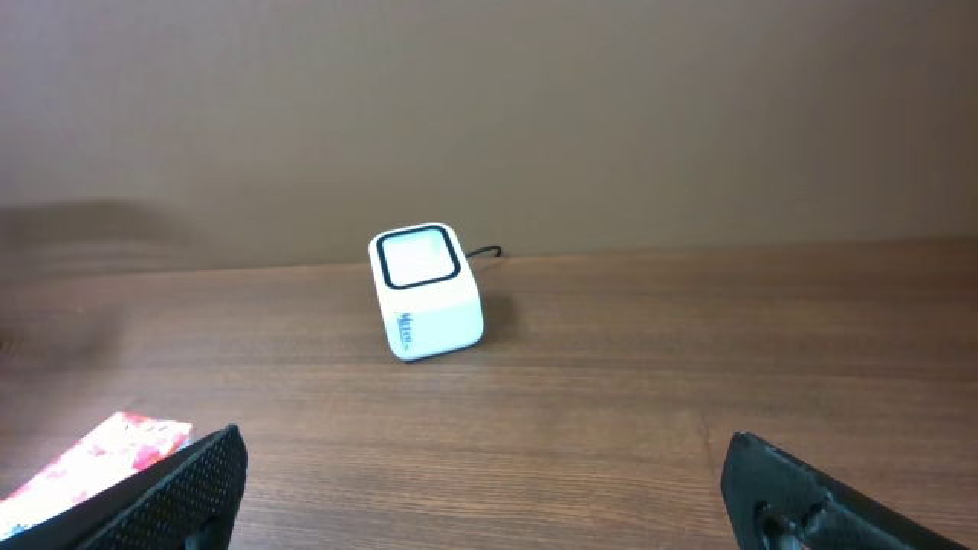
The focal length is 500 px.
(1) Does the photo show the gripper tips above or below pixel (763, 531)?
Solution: above
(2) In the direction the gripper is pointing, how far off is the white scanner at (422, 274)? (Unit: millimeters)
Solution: 347
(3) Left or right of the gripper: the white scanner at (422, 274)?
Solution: left
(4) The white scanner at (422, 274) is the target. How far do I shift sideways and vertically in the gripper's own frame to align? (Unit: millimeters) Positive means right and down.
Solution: [-60, 120]
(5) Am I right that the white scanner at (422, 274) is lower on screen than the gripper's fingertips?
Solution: no
